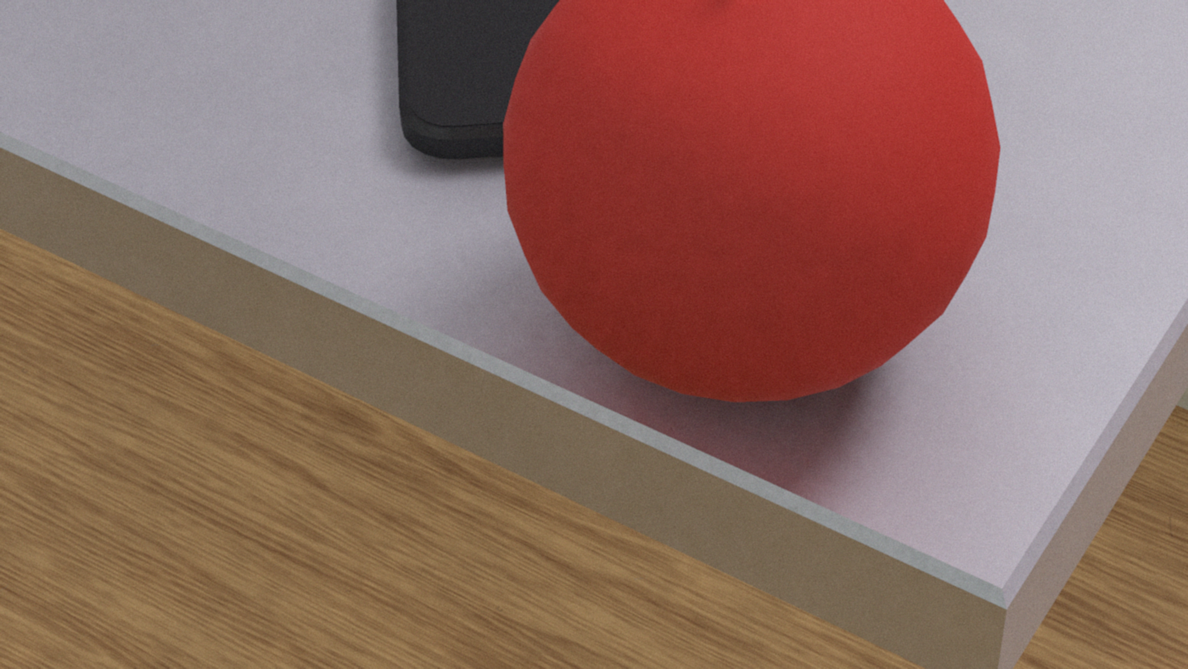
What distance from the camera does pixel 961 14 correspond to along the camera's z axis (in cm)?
50.7

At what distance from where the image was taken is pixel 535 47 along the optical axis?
16.34 inches

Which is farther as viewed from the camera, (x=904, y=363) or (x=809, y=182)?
(x=904, y=363)

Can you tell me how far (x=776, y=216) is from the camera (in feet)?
1.269

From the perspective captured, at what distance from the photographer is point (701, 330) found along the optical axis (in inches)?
15.70

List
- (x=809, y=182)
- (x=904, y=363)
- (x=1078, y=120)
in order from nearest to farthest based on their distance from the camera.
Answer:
1. (x=809, y=182)
2. (x=904, y=363)
3. (x=1078, y=120)

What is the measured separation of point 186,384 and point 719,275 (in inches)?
52.48

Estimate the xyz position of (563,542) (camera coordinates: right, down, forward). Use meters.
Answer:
(-0.019, 0.131, 1.591)

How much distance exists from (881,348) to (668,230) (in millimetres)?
45

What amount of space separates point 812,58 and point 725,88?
0.57 inches

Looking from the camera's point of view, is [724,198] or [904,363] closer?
[724,198]

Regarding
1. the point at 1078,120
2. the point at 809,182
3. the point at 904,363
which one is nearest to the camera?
the point at 809,182

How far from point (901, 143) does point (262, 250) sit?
134 millimetres

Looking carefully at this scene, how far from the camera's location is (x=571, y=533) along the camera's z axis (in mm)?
1596

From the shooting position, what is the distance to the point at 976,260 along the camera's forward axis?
46.1 cm

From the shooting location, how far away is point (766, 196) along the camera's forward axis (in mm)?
386

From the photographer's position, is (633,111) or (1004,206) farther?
(1004,206)

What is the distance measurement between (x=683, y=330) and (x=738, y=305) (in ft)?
0.037

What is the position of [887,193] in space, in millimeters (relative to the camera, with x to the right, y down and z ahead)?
(45, -22, 391)

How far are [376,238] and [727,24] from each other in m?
0.103

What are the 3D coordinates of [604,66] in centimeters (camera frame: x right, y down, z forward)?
(0.2, -4.2, 39.6)

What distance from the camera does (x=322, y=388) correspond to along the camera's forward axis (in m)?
1.685

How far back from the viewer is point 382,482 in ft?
5.343
